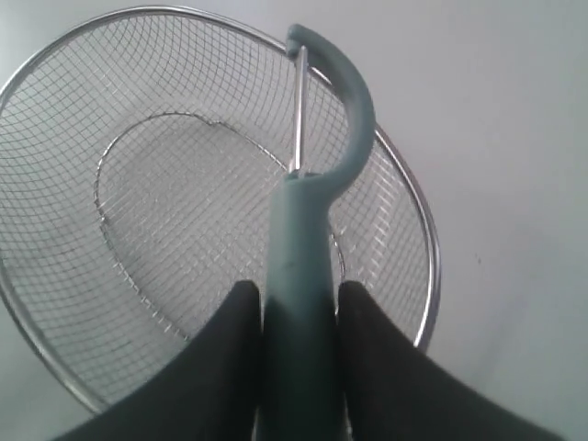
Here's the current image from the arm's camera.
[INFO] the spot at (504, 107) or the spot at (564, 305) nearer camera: the spot at (564, 305)
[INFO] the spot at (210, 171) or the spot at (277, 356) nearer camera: the spot at (277, 356)
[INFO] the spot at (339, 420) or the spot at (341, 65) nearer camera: the spot at (339, 420)
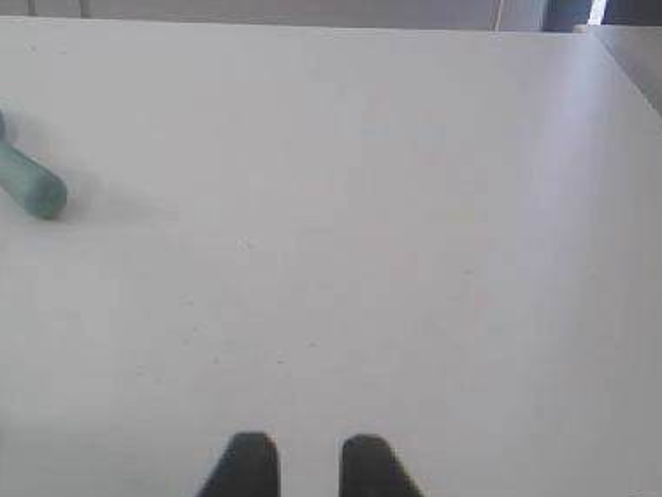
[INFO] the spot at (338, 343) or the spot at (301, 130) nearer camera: the spot at (338, 343)
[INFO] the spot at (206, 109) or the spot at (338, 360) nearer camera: the spot at (338, 360)
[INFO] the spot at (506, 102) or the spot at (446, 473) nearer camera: the spot at (446, 473)
